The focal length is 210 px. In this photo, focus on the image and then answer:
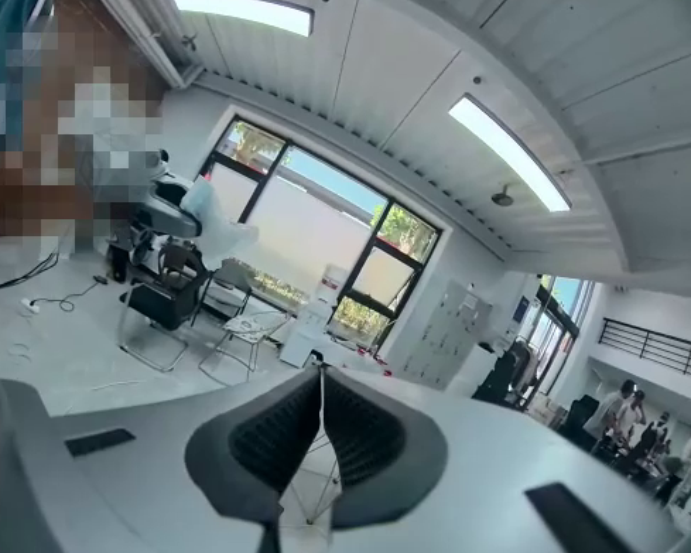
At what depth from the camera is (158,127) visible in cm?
197.8

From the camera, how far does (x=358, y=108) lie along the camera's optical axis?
6.251ft

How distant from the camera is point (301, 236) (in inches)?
114.93

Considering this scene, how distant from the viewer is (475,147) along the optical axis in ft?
5.551

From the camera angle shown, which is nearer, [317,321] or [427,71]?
[427,71]

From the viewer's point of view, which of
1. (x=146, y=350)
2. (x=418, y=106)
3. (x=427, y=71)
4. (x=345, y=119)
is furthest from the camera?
(x=345, y=119)

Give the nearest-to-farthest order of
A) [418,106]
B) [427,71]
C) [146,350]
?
[427,71] < [146,350] < [418,106]

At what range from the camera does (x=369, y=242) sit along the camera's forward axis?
10.191ft

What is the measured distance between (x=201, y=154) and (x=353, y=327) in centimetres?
335.4

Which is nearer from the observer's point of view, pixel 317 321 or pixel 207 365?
pixel 207 365

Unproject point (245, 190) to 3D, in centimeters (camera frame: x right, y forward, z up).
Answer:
(-140.8, 267.4, 121.8)

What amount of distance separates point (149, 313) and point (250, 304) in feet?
4.804

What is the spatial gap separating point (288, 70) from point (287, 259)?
2.344 m

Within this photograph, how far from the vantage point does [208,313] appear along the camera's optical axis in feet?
8.098

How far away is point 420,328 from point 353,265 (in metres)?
1.259

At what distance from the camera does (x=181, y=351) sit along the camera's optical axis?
1.599 m

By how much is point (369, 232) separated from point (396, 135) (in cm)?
138.4

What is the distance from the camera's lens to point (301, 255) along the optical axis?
116.40 inches

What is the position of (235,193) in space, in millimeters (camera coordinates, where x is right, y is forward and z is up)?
(-1555, 2657, 1182)

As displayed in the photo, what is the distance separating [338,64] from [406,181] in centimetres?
164.9

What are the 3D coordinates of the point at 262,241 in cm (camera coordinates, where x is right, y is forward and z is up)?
(-116.4, 281.9, 49.0)

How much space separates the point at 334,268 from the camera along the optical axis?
2.529 meters

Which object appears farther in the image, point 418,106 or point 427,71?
point 418,106
